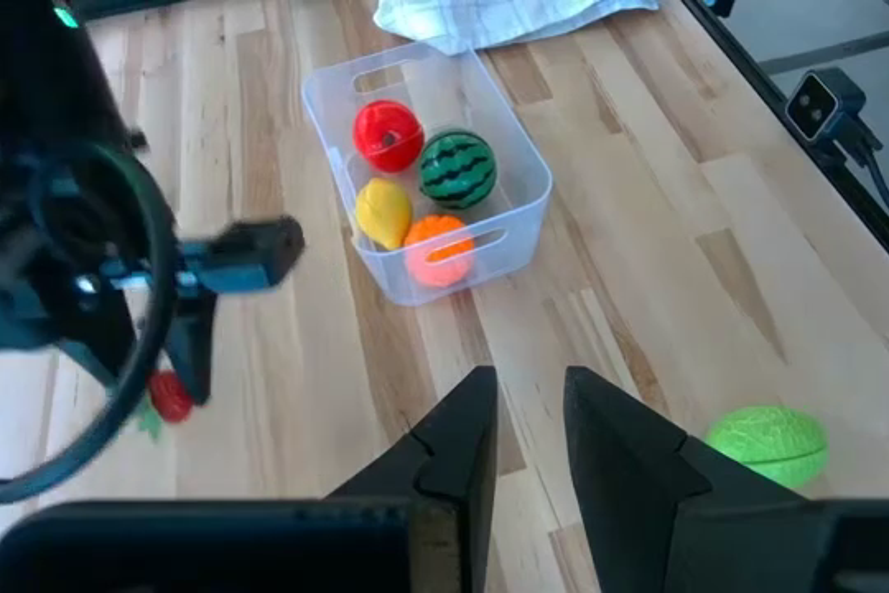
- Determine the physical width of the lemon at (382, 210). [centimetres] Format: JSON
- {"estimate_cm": 4.3}
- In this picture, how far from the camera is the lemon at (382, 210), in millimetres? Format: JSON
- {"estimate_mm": 390}
